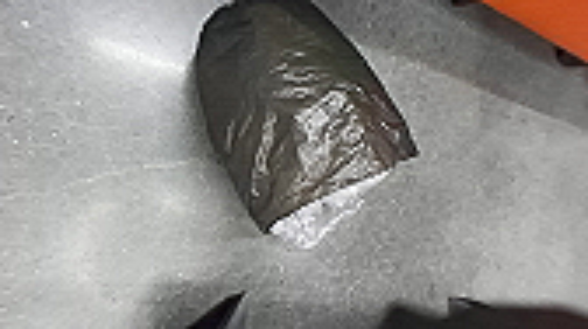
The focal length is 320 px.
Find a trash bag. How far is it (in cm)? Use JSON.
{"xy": [309, 134], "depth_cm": 36.7}
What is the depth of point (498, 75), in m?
0.840
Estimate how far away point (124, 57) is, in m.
0.480
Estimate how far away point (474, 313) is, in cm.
9.1
